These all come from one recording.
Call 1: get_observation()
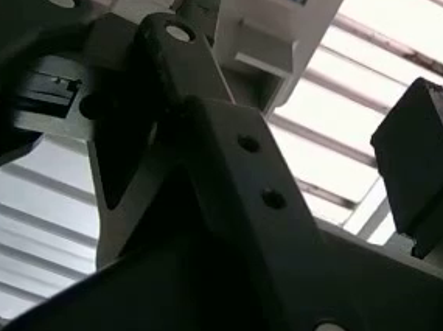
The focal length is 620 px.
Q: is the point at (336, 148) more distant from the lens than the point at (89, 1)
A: Yes
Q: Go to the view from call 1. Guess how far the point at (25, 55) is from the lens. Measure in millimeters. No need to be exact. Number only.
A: 96
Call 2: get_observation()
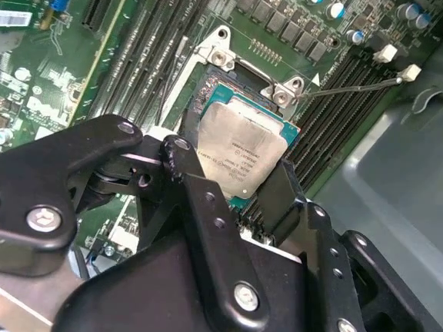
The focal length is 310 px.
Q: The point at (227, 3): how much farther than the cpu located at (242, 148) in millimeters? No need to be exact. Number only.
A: 29
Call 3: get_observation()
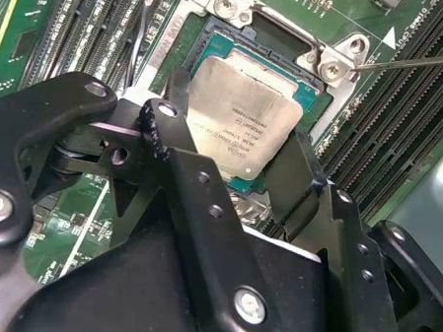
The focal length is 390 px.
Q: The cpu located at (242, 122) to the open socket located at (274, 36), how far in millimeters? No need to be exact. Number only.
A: 34
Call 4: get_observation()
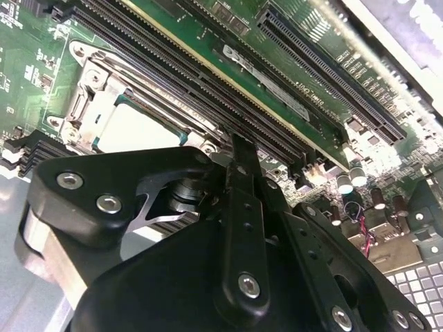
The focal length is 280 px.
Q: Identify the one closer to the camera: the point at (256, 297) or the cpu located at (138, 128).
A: point at (256, 297)
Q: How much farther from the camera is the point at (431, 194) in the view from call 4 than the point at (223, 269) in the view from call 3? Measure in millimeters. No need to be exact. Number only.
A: 87
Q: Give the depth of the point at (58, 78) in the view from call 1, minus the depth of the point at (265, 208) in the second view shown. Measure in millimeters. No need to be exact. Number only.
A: -37
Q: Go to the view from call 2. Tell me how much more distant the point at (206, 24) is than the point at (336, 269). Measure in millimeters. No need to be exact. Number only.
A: 88
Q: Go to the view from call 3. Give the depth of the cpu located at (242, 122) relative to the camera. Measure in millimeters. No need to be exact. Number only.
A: 147
